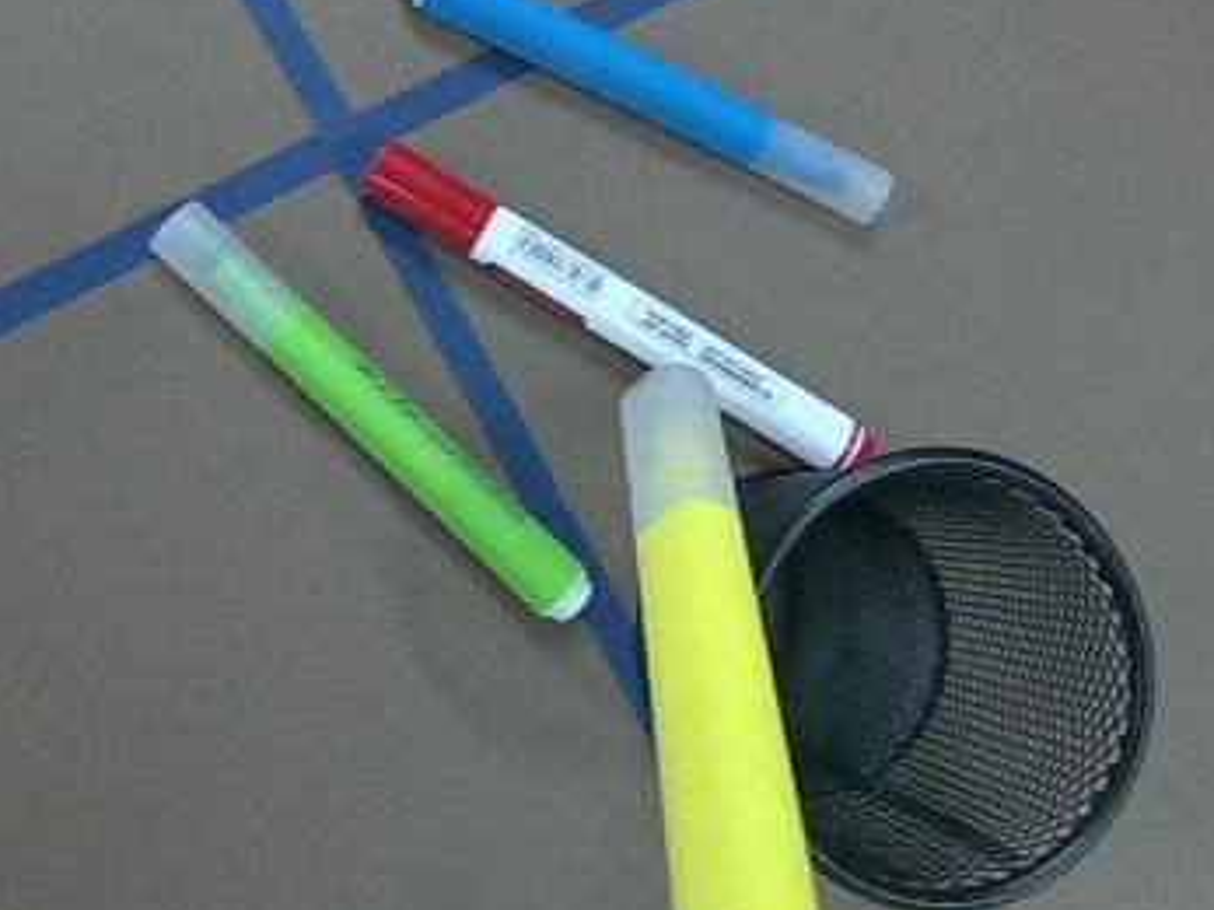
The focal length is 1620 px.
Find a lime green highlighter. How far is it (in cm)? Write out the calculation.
Pixel: (194, 243)
Opposite edges: (169, 218), (580, 609)
Size in the image = √((580 - 169)² + (609 - 218)²) = 567 px
Real size ≈ 13.3 cm
Distance = focal length × real size / size in the image = 1620 × 13.3 / 567 = 38.0 cm
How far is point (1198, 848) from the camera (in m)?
0.43
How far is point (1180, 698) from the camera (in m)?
0.43
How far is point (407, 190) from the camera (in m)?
0.39
